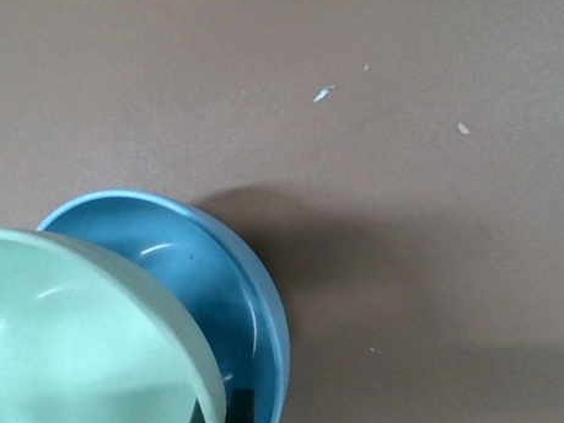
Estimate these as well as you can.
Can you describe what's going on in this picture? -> A pale green bowl is held over or resting partly on top of a blue bowl in the lower left corner. Both are seen from above against a plain brown surface with a few small light-coloured flecks or marks on it. A soft shadow falls to the right of the bowls.
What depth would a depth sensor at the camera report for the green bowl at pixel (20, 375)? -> Relative to the camera, the green bowl at pixel (20, 375) sits at a depth of 16.7 cm.
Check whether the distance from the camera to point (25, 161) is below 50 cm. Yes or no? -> Yes
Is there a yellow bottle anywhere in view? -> No, there is no yellow bottle in view.
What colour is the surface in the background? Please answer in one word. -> Brown
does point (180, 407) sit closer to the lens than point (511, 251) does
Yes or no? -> Yes
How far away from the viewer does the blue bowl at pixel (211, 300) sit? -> The blue bowl at pixel (211, 300) sits 20.2 cm from the camera.
